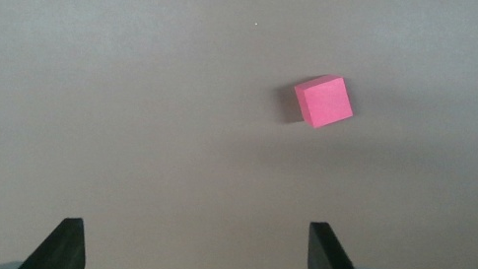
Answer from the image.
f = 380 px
Jaw opening for the pink cube at x=323, y=100? A rough figure will do. 0.07 meters
Find the depth of the pink cube at x=323, y=100. A rough figure will do. 0.55 meters
